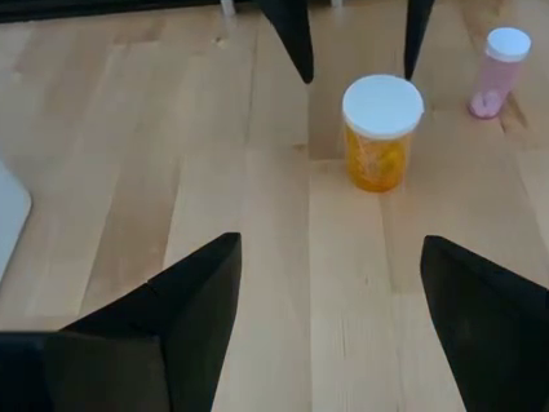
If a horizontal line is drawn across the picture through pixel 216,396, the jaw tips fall above it.
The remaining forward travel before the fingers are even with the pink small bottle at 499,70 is 18 cm.
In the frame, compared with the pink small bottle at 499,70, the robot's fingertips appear lower.
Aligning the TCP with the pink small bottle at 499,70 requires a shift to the right.
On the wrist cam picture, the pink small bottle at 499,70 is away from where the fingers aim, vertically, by 3 cm up.
